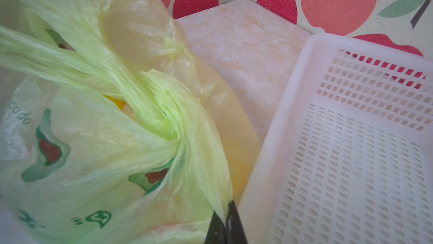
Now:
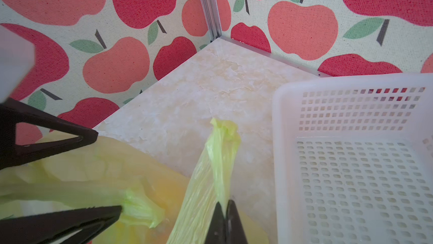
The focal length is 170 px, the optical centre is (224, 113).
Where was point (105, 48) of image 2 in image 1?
out of view
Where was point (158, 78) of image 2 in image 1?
[174, 19]
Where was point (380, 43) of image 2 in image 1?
[413, 26]
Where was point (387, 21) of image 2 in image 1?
[428, 1]
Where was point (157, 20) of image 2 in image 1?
out of view
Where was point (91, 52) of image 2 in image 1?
out of view
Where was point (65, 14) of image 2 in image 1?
out of view
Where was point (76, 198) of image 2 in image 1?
[134, 22]
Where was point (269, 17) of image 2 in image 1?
out of view
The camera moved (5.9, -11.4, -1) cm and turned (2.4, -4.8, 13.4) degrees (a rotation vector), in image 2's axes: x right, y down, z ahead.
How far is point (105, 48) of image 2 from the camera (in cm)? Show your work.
Same point in image 1: out of view, so can't triangulate
Estimated depth ≈ 46.7 cm
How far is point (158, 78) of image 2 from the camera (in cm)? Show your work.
Same point in image 1: (174, 19)
Lens distortion: small, but non-square pixels can throw off triangulation
Estimated depth ≈ 61.4 cm
